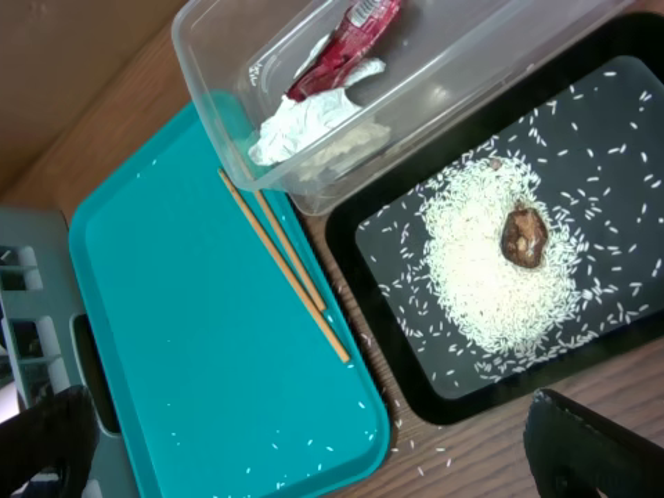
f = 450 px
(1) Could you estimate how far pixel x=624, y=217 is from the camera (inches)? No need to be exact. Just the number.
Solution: 12
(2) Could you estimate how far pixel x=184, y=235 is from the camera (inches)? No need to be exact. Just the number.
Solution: 19
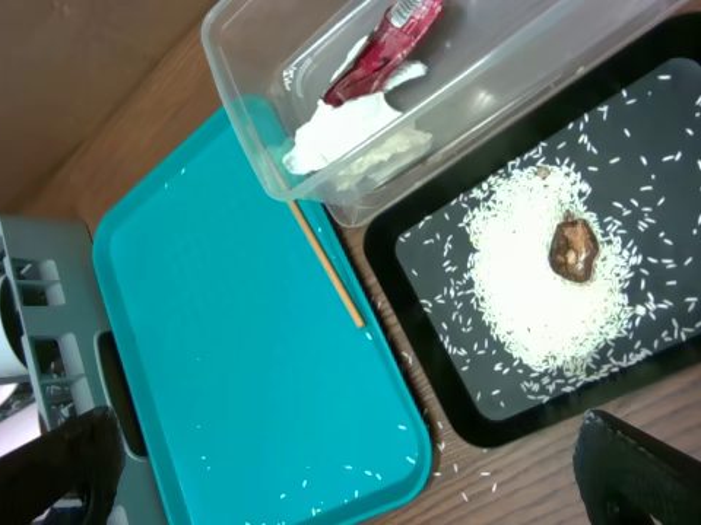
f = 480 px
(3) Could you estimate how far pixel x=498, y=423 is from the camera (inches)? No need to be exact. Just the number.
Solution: 14
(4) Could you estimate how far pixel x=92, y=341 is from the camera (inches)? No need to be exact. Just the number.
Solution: 21
